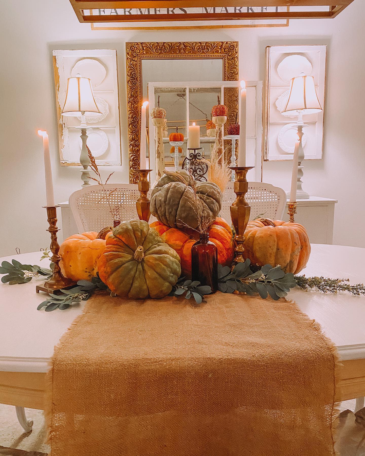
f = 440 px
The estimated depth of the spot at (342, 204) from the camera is 3.57 m.
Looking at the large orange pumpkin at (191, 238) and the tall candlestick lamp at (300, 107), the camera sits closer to the large orange pumpkin.
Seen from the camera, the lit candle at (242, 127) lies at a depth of 1.18 m.
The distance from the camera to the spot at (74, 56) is 3.31 m.
